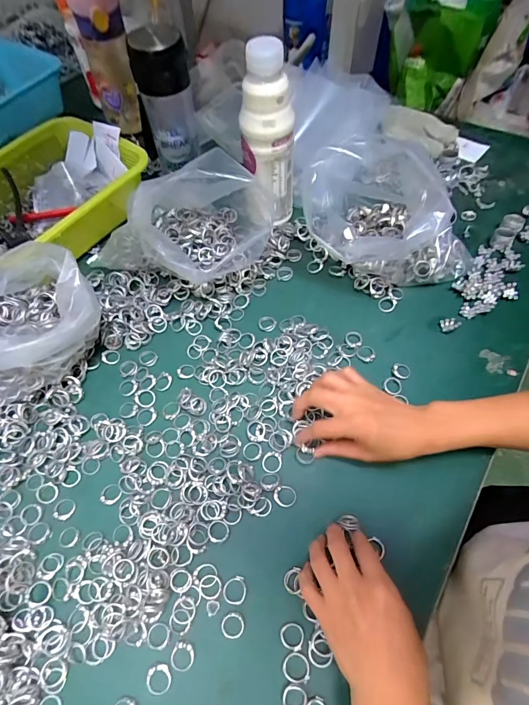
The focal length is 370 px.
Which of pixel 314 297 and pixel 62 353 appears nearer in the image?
pixel 62 353

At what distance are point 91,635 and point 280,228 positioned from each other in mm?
539

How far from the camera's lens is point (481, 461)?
14.47 inches

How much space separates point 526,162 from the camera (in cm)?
66.9

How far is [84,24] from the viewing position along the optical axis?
2.072 ft

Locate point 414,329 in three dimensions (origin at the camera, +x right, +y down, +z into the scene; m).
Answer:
(0.189, -0.019, 0.475)

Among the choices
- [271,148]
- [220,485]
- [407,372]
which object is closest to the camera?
[220,485]

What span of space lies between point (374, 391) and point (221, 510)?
192mm

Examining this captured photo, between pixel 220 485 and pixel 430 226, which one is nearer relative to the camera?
pixel 220 485

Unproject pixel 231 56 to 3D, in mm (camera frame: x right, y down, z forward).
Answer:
(-58, -510, 780)

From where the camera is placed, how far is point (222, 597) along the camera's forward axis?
29.9cm

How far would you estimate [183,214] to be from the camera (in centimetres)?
55.2

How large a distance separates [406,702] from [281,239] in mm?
533

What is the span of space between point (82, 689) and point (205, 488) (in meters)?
0.194

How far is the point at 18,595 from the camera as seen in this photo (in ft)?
0.987

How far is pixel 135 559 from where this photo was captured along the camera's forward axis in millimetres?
316

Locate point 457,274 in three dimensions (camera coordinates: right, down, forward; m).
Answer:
(0.258, -0.092, 0.517)

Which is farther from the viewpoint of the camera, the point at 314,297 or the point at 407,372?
the point at 314,297

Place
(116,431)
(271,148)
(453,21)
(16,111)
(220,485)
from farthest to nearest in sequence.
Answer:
(453,21) > (16,111) > (271,148) > (116,431) > (220,485)

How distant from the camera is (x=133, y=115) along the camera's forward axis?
0.721 m

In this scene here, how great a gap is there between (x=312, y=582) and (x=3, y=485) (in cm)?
32.8

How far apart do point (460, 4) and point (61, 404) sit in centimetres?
159.6

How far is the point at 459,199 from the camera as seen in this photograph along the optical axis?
2.001ft
